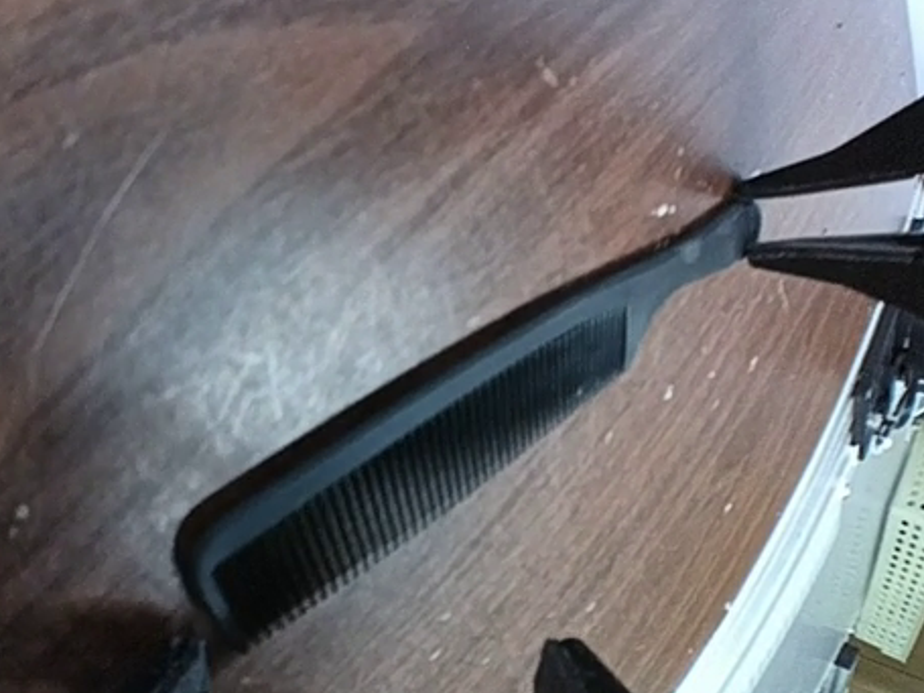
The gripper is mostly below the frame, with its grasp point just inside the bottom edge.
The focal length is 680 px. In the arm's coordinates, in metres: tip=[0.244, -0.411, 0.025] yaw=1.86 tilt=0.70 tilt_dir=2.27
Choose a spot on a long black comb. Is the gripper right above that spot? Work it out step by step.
Long black comb: pixel (317, 513)
Spot straight below the gripper: (305, 620)
Offset right in the picture: about 0.002 m
Offset up in the picture: about 0.020 m
Picture right, in the arm's axes = (cos(yaw), sin(yaw)) = (cos(1.86), sin(1.86)) = (-0.285, 0.958)
Picture up, in the arm's axes = (-sin(yaw), cos(yaw)) = (-0.958, -0.285)
Move = offset right * picture right + offset up * picture up = 0.002 * (-0.285, 0.958) + 0.020 * (-0.958, -0.285) = (-0.020, -0.004) m
Target = tip + move = (0.244, -0.411) + (-0.020, -0.004) = (0.224, -0.415) m
Length of the move = sqrt((-0.020)^2 + (-0.004)^2) = 0.02040 m
Lined up (within 0.02 m)? 0.02040 >= 0.02, so no
